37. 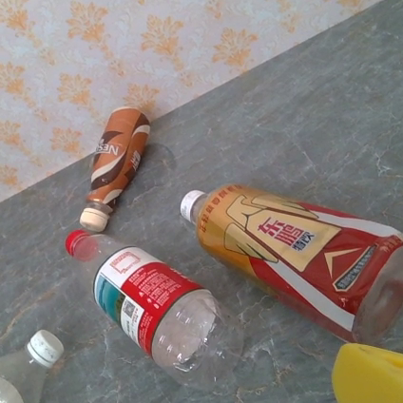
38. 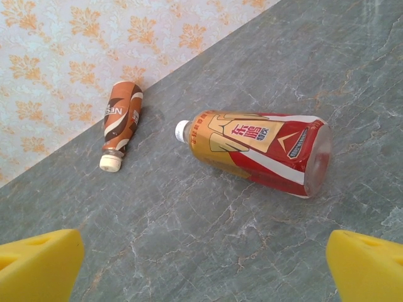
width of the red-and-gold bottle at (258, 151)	0.070 metres
